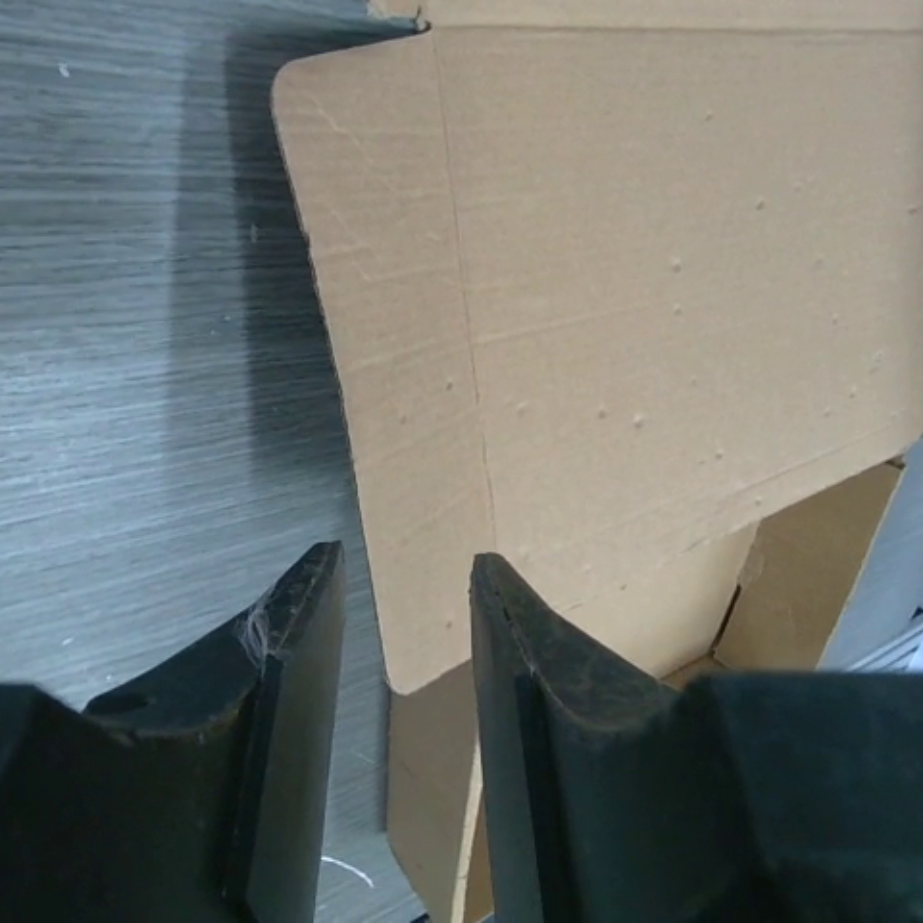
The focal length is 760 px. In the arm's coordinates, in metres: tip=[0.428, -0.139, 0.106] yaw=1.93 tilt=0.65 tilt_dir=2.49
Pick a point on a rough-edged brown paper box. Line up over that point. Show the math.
Rough-edged brown paper box: at (664, 264)
Spot straight below the gripper: (228, 381)
Gap right in the picture ≈ 0.141 m
Gap up in the picture ≈ 0.021 m
Picture right, in the arm's axes = (cos(yaw), sin(yaw)) = (cos(1.93), sin(1.93)) = (-0.352, 0.936)
Picture up, in the arm's axes = (-sin(yaw), cos(yaw)) = (-0.936, -0.352)
Move = gap right × picture right + gap up × picture up = 0.141 × (-0.352, 0.936) + 0.021 × (-0.936, -0.352) = (-0.069, 0.125) m
Goal = tip + move = (0.428, -0.139) + (-0.069, 0.125) = (0.359, -0.014) m
Distance to move = √((-0.069)² + 0.125²) = 0.143 m
Already lined up (within 0.02 m)? 0.143 ≥ 0.02, so no
